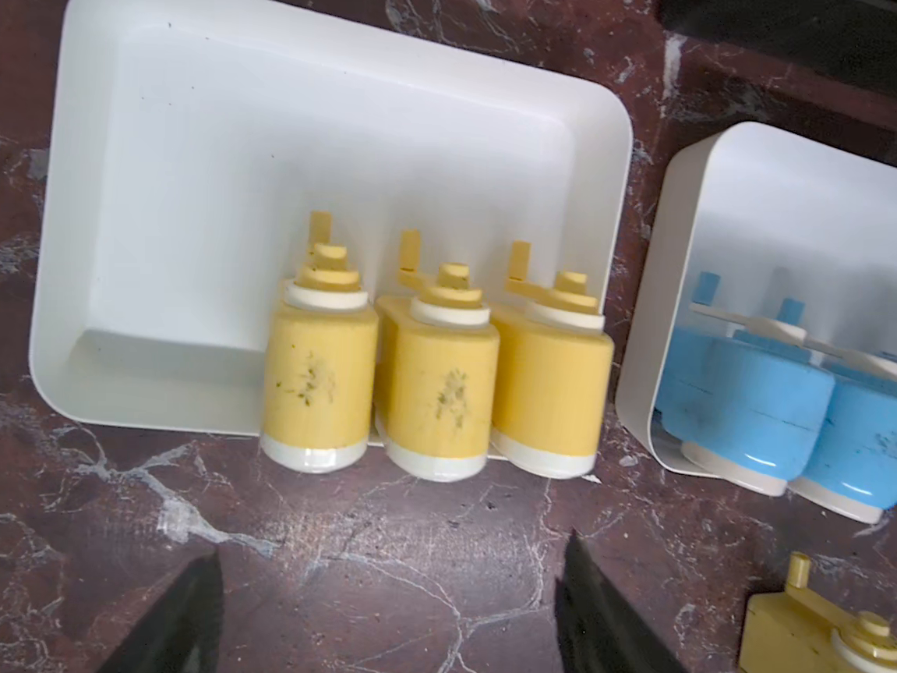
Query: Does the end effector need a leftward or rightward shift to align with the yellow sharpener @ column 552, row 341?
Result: Pretty sure it's right.
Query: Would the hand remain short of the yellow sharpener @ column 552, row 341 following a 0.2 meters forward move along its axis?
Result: no
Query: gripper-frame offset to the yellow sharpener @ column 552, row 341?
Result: Shift 0.072 meters to the right, 0.037 meters down and 0.130 meters forward.
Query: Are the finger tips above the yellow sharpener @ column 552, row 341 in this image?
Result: No.
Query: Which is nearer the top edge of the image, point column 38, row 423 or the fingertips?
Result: Point column 38, row 423 is closer to the top edge than the fingertips.
